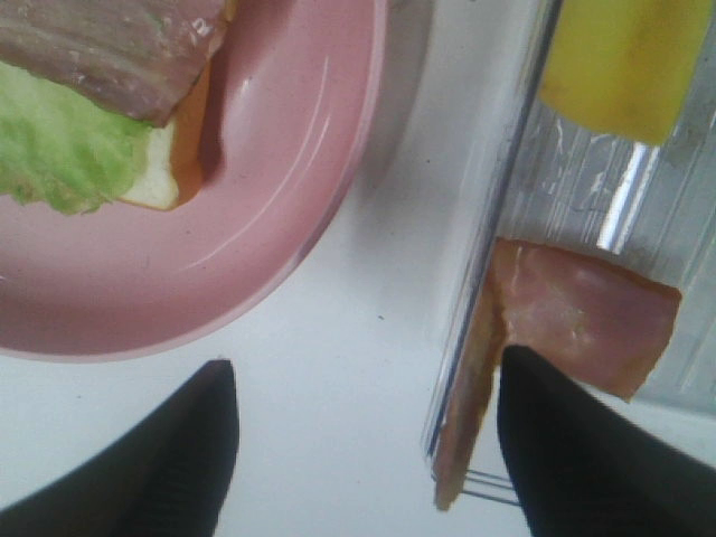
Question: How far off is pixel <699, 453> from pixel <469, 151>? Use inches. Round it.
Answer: roughly 5 in

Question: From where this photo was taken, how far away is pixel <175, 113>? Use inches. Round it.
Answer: Roughly 6 in.

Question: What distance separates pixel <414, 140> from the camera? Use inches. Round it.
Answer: Its depth is about 6 in.

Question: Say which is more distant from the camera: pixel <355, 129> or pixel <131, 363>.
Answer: That would be pixel <131, 363>.

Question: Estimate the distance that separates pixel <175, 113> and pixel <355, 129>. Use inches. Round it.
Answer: Looks like 2 in.

